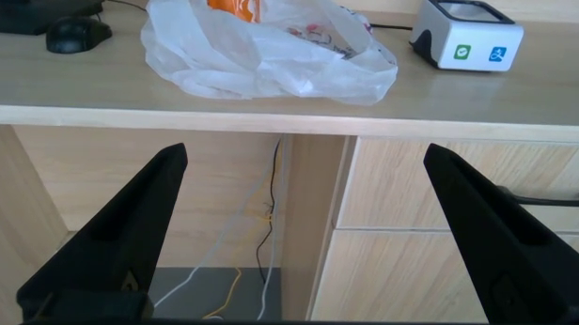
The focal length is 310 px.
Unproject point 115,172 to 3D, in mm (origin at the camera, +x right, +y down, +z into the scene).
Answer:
(-491, 28, 836)

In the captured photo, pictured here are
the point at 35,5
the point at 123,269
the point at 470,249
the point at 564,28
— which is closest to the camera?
the point at 123,269

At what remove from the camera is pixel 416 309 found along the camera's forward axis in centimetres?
46.0

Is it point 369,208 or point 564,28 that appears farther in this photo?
point 564,28

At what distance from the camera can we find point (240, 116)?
0.833 feet

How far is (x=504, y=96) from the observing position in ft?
1.07

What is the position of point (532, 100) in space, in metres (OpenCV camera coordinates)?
(0.262, -0.067, 0.327)

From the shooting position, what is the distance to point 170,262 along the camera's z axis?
3.529 ft

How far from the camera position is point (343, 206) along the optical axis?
0.33 meters

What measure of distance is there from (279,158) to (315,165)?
1.153ft

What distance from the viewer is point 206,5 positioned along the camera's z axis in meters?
0.28

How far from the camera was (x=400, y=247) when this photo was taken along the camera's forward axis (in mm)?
377

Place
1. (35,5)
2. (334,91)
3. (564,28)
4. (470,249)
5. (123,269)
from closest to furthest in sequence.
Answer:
(123,269), (470,249), (334,91), (35,5), (564,28)

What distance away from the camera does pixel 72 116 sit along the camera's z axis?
24.5 cm

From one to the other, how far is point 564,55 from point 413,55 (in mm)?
263

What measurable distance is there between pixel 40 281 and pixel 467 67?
0.43 metres

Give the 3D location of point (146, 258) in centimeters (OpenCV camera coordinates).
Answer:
(-4.2, 2.8, 8.7)

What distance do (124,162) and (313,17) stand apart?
2.129 ft

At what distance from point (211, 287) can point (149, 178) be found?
3.449ft

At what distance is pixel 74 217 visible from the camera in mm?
942

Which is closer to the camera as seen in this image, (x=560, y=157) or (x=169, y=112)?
(x=169, y=112)

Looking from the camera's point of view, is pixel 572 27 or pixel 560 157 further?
pixel 572 27

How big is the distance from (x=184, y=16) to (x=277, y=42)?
13.0cm
